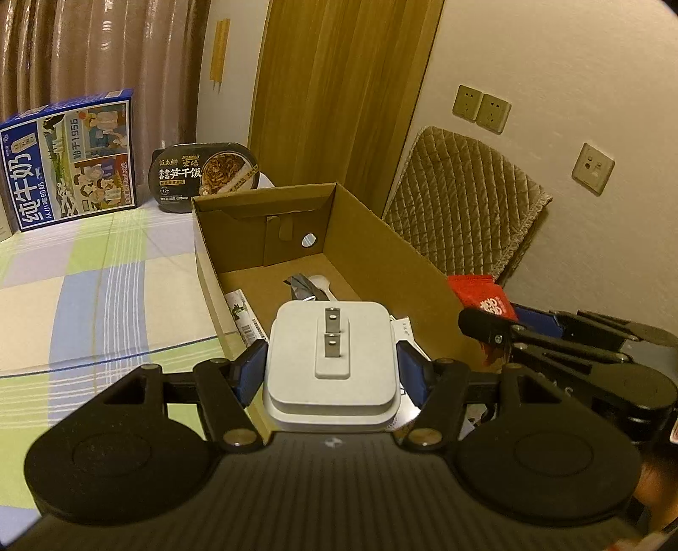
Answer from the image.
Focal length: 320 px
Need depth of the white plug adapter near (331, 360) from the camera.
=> 12.4 cm
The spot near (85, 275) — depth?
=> 37.3 cm
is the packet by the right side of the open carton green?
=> No, that packet is red.
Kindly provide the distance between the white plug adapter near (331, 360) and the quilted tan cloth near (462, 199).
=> 72.5 cm
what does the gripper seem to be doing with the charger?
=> moving it into or out of the open box
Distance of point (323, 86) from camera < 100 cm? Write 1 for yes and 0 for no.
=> 1
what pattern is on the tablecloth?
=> It has a plaid pattern of large colored checks with thin stripes.
